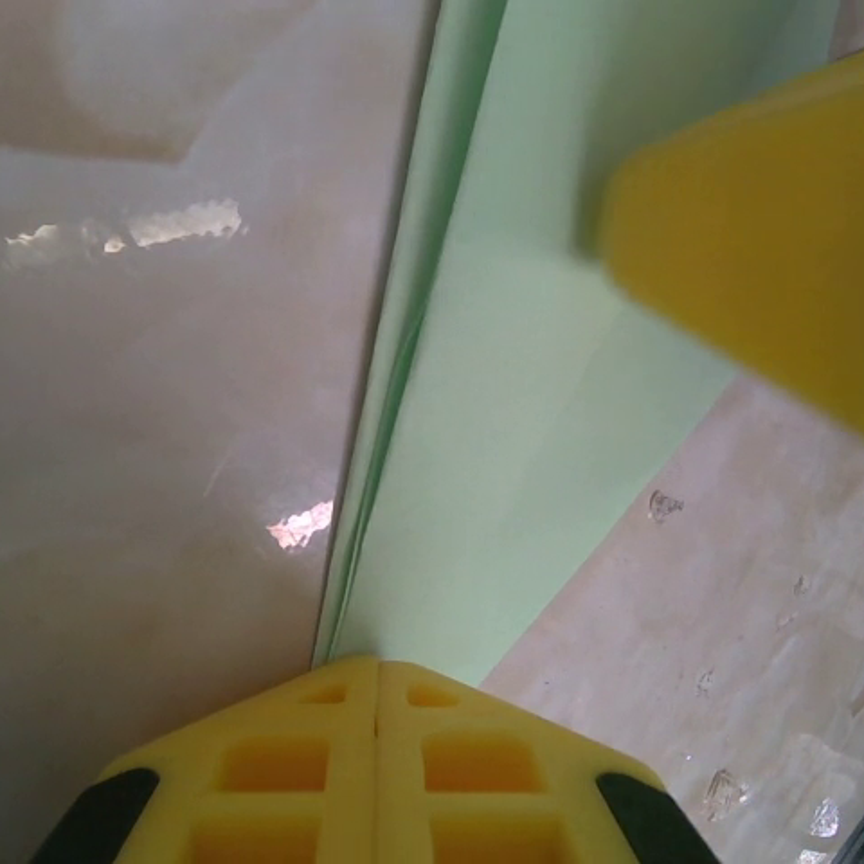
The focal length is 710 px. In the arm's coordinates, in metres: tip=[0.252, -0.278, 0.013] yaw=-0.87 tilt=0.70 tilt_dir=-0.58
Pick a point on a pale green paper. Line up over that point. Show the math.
Pale green paper: pixel (549, 396)
Going straight down, the gripper lands at: (367, 688)
Gap right in the picture ≈ 0.033 m
Gap up in the picture ≈ 0.036 m
Picture right, in the arm's axes = (cos(yaw), sin(yaw)) = (cos(-0.87), sin(-0.87)) = (0.645, -0.764)
Picture up, in the arm's axes = (-sin(yaw), cos(yaw)) = (0.764, 0.645)
Move = gap right × picture right + gap up × picture up = 0.033 × (0.645, -0.764) + 0.036 × (0.764, 0.645) = (0.049, -0.002) m
Goal = tip + move = (0.252, -0.278) + (0.049, -0.002) = (0.301, -0.280) m
Distance to move = √(0.049² + (-0.002)²) = 0.049 m
Lined up before the move (within 0.02 m)? 0.049 ≥ 0.02, so no
